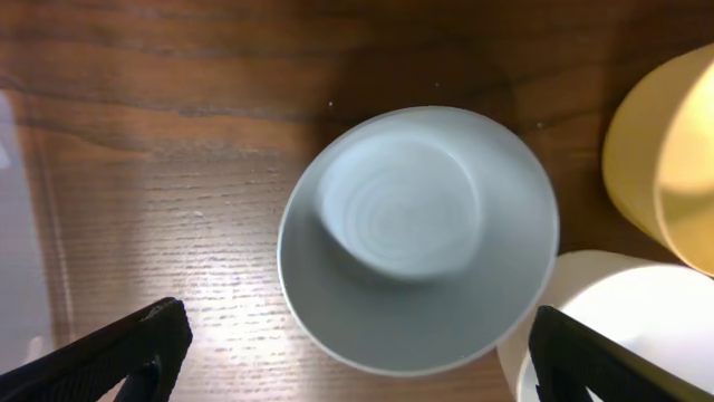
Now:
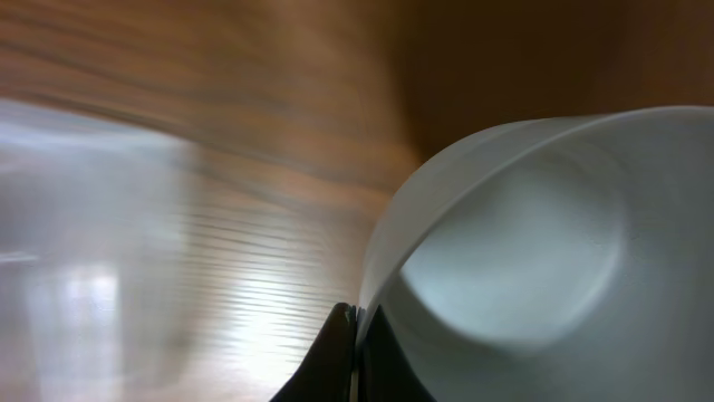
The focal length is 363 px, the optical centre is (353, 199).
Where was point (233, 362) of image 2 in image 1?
hidden
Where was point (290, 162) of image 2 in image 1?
[150, 102]
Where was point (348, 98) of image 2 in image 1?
[197, 21]
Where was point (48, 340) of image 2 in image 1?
out of view
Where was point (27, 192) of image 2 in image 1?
out of view
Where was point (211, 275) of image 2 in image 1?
[93, 242]
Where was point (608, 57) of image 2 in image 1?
out of view
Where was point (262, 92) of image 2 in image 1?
[100, 26]
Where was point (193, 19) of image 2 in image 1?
out of view
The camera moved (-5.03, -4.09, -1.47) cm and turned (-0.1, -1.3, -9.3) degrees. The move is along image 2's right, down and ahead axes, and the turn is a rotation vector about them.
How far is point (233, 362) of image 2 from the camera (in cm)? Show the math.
Match in image 1: hidden, so can't triangulate
Depth by eye ≈ 21.3 cm
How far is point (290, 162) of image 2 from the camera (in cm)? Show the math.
Match in image 1: (150, 102)
Lens distortion: small
With the camera's turn undone = (150, 102) rotated by (0.1, 1.3, 9.3) degrees = (179, 72)
Shift in x = 179 − 290 = -111 px
Pixels from centre = 179 − 353 = -174 px
Depth = (focal length × move right − pixels from centre × move ahead) / shift = (363 × (-5.03) − (-174) × (-1.47)) / (-111) = (-1825.89 − 255.78) / (-111) = -2081.67 / (-111) = 18.8 cm
